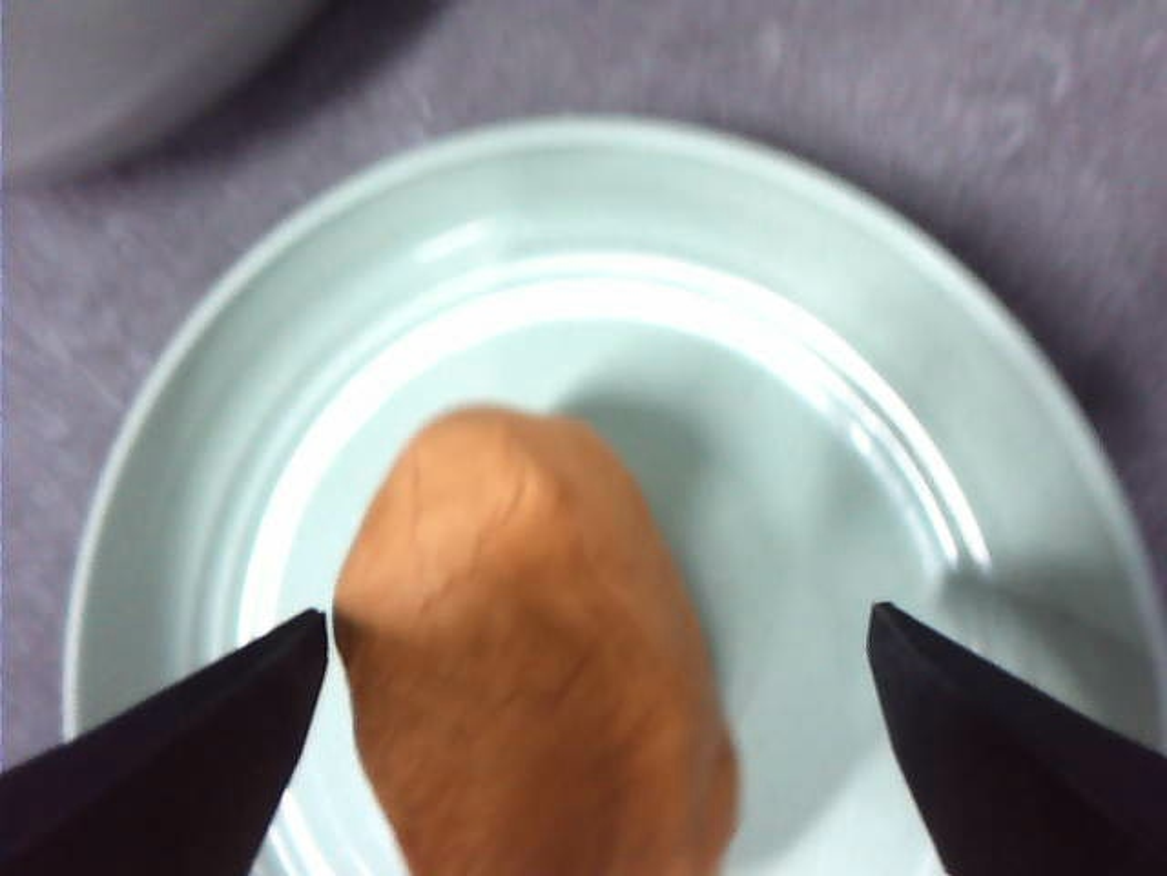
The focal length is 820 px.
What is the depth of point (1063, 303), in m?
0.15
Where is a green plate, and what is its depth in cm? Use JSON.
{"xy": [845, 433], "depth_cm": 15.0}
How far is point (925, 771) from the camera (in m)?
0.11
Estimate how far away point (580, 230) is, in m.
0.16
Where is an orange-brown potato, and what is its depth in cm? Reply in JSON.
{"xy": [544, 738], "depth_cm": 12.0}
